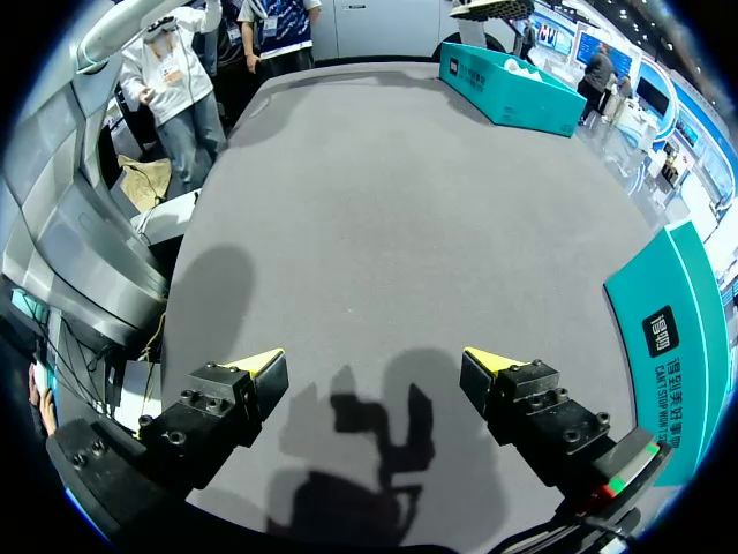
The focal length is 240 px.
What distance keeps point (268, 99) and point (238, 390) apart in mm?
786

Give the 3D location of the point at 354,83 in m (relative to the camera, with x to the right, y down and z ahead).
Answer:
(-0.059, -0.544, 0.581)

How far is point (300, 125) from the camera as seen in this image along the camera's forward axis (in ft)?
1.456

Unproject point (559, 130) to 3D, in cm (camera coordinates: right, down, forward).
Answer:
(50.0, -36.4, 43.9)

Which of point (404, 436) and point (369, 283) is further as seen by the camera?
point (369, 283)

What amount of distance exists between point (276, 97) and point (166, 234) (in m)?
0.573

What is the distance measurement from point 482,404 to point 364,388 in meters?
0.146

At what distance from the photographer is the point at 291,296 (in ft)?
0.822

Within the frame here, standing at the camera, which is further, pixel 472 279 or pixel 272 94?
pixel 272 94

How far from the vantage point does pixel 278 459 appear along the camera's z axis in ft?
0.534

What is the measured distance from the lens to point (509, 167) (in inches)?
14.06

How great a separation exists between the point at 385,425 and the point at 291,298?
16.0 centimetres

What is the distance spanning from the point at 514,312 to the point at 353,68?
3.099 feet

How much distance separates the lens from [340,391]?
201mm

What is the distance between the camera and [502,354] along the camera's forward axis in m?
0.210

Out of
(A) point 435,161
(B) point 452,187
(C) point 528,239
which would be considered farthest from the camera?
(A) point 435,161

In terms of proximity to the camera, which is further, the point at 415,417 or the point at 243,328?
the point at 243,328

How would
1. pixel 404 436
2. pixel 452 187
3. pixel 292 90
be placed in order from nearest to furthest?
pixel 404 436, pixel 452 187, pixel 292 90

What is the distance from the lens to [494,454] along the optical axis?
0.159 meters

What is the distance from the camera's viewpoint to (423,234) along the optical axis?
286 millimetres

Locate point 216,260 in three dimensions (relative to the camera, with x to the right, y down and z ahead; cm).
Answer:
(-21.0, -0.8, 27.7)

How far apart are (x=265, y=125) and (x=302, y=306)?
46.6 centimetres

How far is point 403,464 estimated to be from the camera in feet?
0.535
